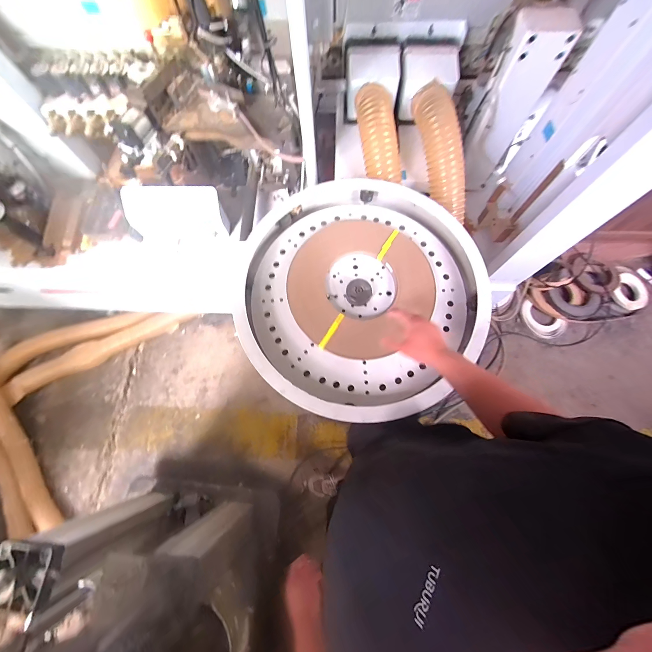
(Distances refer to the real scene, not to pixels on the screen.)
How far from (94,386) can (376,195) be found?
1.757 m

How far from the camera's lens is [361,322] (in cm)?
71.1

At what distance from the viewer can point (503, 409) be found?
0.497m

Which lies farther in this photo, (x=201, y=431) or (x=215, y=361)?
(x=215, y=361)

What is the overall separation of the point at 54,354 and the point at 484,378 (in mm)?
2178

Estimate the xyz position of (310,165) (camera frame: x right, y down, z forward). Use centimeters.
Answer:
(-5.2, -54.3, 97.6)

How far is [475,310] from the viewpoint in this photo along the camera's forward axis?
0.739 meters

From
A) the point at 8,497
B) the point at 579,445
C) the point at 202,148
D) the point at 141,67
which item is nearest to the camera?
the point at 579,445

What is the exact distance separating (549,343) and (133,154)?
6.801ft

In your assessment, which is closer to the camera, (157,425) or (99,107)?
(99,107)

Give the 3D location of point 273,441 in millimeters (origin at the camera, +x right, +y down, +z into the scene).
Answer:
(-279, 611, 1522)

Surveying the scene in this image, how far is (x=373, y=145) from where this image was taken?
90.8 centimetres

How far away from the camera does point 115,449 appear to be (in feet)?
5.027

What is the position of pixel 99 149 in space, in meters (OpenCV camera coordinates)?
(-1.150, -0.897, 1.465)

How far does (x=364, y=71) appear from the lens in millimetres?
954

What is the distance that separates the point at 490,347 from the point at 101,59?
2.124 metres

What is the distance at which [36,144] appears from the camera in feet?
3.744

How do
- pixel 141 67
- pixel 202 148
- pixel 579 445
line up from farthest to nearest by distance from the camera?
pixel 202 148 > pixel 141 67 > pixel 579 445

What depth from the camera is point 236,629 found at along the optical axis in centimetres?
96.0

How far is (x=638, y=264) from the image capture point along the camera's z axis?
1.511 metres

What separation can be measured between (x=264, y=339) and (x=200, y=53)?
1.007 m

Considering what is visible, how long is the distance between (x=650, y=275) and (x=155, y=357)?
2.828 m

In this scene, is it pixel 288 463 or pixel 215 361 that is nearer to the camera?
pixel 288 463
